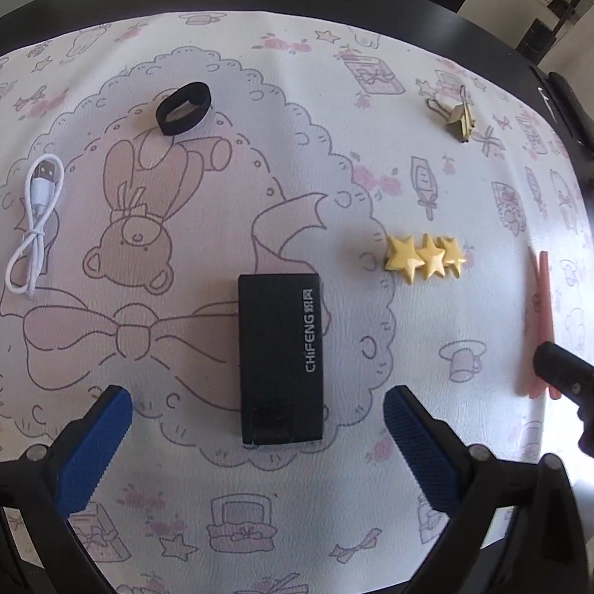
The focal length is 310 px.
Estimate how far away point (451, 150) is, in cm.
14.9
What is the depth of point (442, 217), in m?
0.14
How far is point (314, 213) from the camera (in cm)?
13.5
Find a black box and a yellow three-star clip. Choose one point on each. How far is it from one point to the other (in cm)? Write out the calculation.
Black box: pixel (281, 354), depth ≈ 11.2 cm
Yellow three-star clip: pixel (425, 258), depth ≈ 12.7 cm
Gap across the image ≈ 8.0 cm
Depth gap = 12.7 - 11.2 = 1.5 cm
Total distance = √(gap across the image² + depth gap²) = √(8.0² + 1.5²) = 8.1 cm
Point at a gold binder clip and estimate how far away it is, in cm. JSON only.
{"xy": [460, 120], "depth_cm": 14.0}
